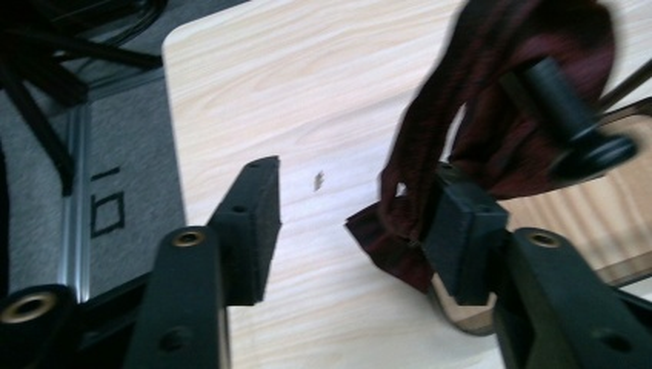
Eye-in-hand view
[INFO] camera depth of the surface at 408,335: 22 cm
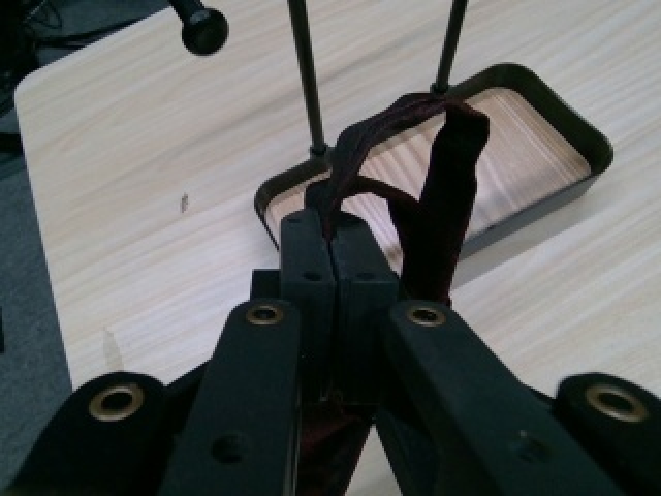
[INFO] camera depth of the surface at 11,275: 103 cm
